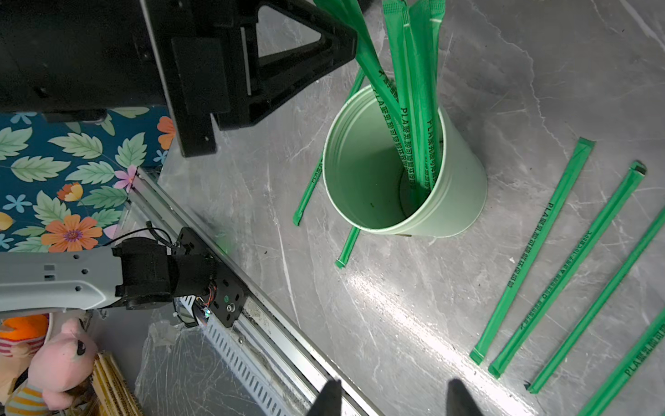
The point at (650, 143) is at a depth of 23.4 cm.
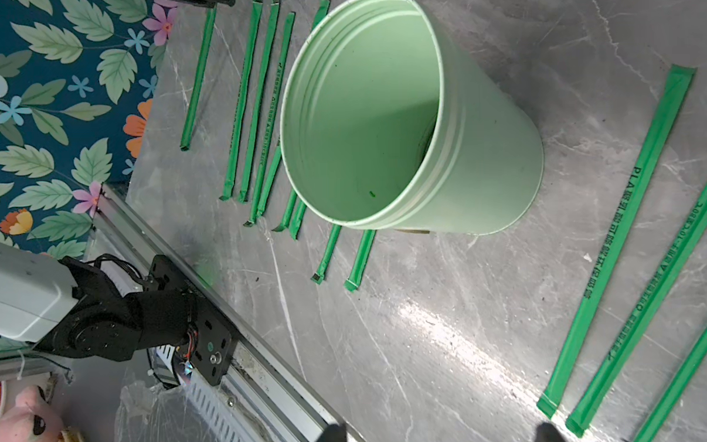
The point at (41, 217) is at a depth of 73.1 cm.
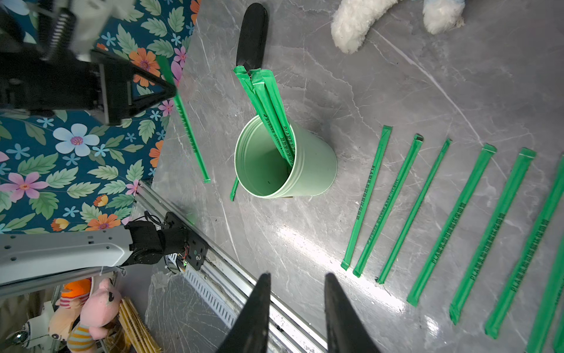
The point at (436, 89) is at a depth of 30.2 cm.
